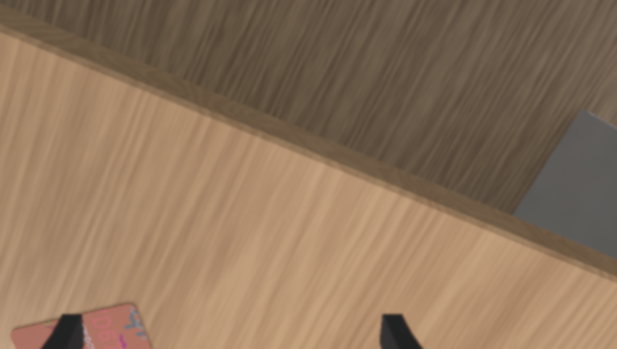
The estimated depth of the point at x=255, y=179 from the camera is 237 mm.
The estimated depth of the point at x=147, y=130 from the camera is 225 mm.
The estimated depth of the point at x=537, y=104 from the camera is 1155 mm.
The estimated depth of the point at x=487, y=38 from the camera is 1101 mm.
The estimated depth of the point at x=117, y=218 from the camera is 237 mm.
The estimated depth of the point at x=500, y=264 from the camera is 261 mm.
